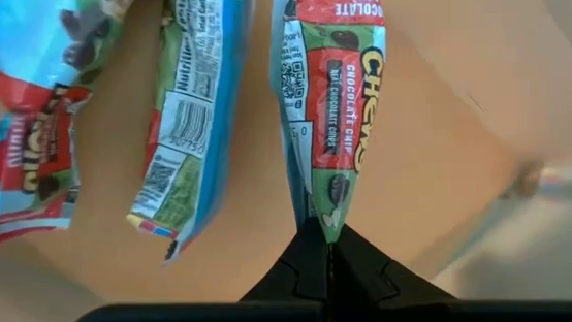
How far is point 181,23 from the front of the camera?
0.099 m

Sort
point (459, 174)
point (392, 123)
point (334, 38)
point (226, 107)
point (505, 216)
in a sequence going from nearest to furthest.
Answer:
point (334, 38) → point (226, 107) → point (392, 123) → point (459, 174) → point (505, 216)

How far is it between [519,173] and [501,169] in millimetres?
16

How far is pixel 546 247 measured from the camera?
0.727 ft

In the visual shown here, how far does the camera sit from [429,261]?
7.63 inches

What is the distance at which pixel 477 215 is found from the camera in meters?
0.194

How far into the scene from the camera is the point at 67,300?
137 mm

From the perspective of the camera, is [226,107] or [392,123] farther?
[392,123]

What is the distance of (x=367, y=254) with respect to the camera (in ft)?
0.251

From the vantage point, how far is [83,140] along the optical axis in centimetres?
12.2

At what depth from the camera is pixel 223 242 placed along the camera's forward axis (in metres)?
0.150

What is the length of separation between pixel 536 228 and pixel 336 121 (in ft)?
0.670

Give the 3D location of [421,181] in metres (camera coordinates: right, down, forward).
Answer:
(0.071, 0.011, 0.175)

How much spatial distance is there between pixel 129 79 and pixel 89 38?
0.036 metres

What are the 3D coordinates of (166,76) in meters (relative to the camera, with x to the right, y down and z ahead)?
(-0.036, -0.025, 0.102)

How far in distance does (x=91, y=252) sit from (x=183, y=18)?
3.92 inches

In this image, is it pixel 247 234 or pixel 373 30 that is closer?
pixel 373 30
